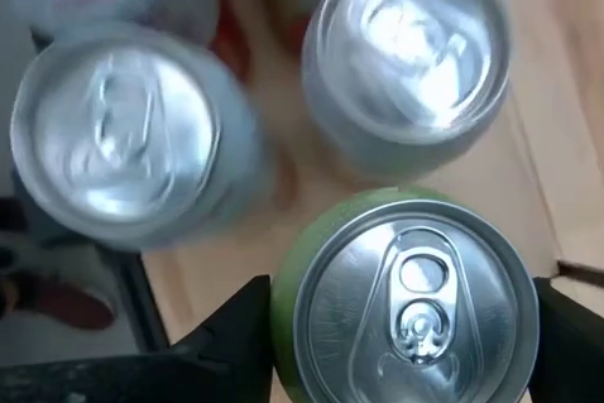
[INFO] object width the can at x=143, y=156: 0.063m.
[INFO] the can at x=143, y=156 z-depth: 0.110m.
